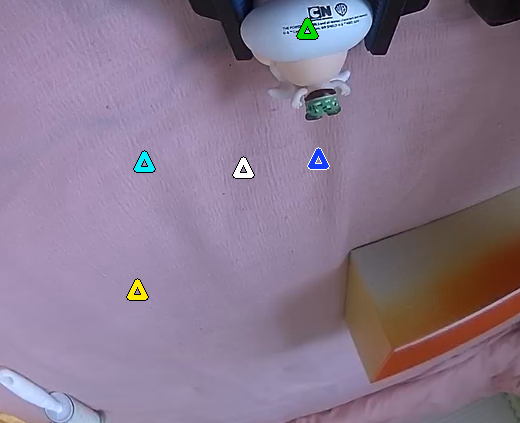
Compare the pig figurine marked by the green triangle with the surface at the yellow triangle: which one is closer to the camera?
pig figurine marked by the green triangle
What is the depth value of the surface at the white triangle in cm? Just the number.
14.0
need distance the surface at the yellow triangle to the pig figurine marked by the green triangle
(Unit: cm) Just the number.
15.9
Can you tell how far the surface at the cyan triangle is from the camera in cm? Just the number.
12.6
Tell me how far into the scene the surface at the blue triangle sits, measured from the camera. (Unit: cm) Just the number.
14.5
